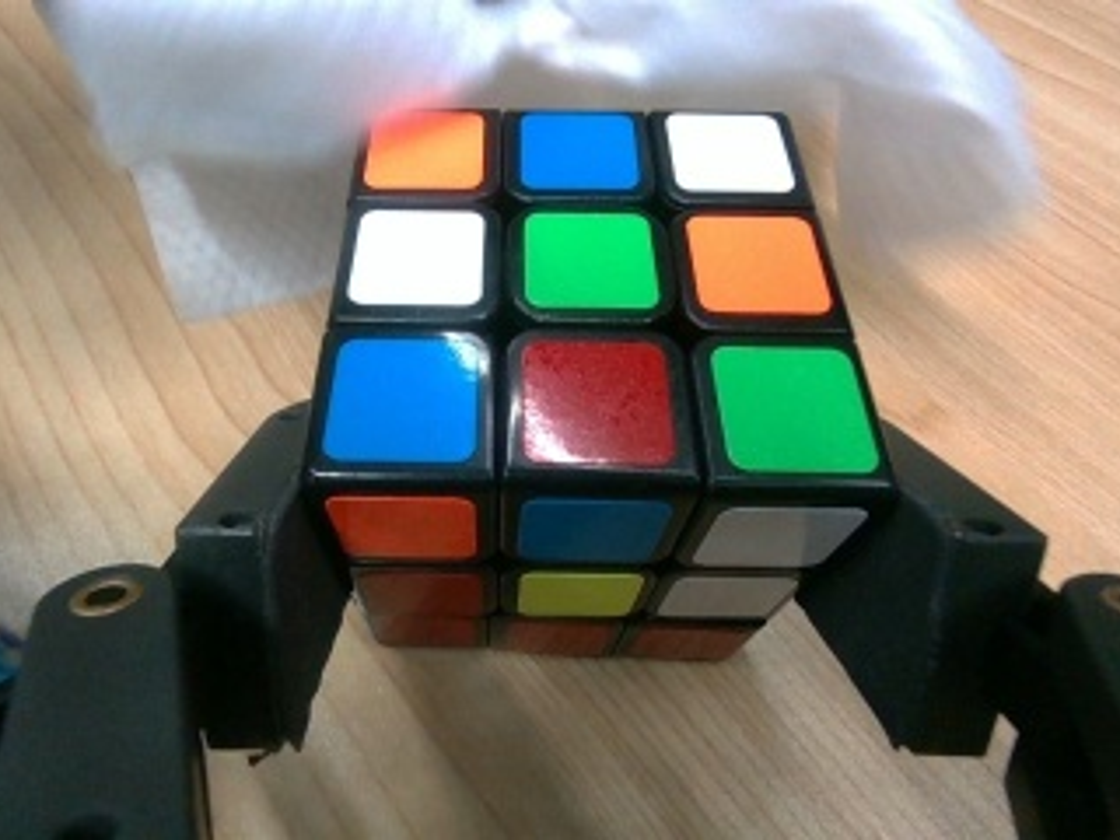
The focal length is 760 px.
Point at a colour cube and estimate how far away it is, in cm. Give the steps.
Pixel: (593, 460)
Edge pixels: (317, 380), (867, 386)
Size in the image = √((867 - 317)² + (386 - 380)²) = 550 px
Actual size ≈ 5.2 cm
Distance = focal length · actual size / size in the image = 760 · 5.2 / 550 = 7.2 cm
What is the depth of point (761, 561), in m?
0.076
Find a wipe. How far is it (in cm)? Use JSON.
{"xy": [239, 89], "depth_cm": 10.7}
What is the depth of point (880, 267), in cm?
15.9
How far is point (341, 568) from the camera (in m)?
0.082
